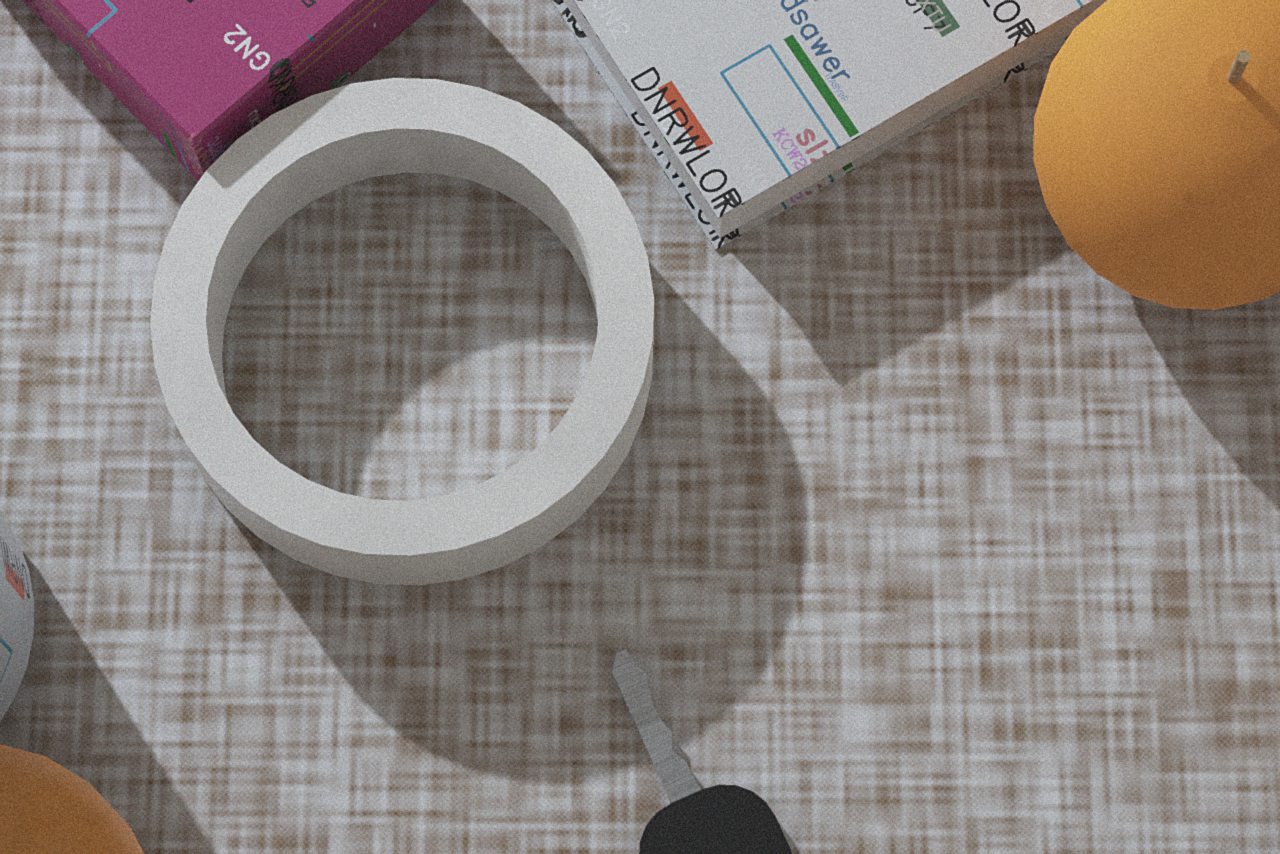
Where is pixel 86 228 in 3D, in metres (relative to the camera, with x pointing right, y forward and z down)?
(-0.112, 0.633, -0.040)

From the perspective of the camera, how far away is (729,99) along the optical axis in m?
0.620

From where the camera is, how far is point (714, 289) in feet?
2.065

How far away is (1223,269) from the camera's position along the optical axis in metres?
0.586

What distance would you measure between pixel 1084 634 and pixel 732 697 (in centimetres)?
7.0

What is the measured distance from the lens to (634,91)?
621mm

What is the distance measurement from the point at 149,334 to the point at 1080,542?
19.0 cm

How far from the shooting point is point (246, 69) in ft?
2.005

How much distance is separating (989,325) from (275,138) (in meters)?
0.147

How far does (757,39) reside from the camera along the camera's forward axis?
624 mm

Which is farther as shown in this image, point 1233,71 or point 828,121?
point 828,121

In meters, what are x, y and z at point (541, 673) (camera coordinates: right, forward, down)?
(-0.019, 0.607, 0.048)

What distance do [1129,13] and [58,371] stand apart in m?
0.222

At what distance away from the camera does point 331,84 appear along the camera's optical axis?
63.7 cm

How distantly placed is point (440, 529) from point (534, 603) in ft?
0.101

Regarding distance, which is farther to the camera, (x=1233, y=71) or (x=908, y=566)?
(x=908, y=566)

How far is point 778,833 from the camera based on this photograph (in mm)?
595

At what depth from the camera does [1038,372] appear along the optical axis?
0.624 metres

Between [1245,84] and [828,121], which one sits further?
[828,121]

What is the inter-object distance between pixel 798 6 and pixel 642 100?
1.47 inches

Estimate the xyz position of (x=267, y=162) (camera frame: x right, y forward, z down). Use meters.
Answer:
(-0.073, 0.611, -0.052)
